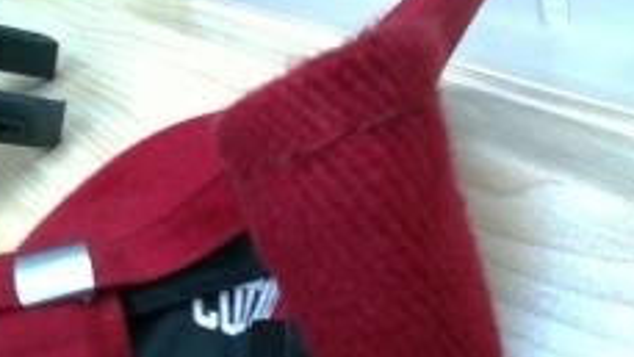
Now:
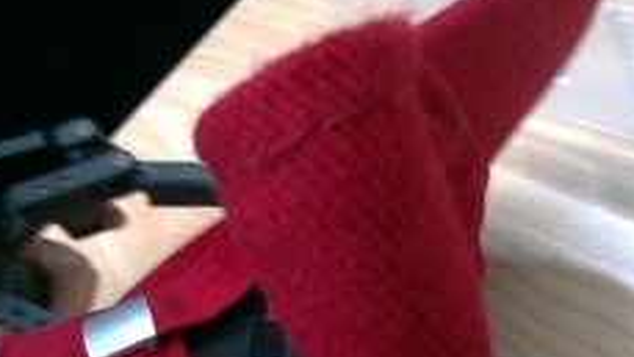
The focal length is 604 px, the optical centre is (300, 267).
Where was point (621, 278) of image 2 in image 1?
hidden
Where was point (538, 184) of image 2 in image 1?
hidden
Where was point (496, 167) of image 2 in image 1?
hidden
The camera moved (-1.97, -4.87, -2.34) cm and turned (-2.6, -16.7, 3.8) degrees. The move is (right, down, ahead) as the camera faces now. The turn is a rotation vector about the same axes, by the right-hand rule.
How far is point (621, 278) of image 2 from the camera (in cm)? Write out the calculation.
In image 1: hidden, so can't triangulate
Depth by eye: about 21.4 cm
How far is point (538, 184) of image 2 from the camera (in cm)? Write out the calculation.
In image 1: hidden, so can't triangulate
Depth by eye: about 25.4 cm
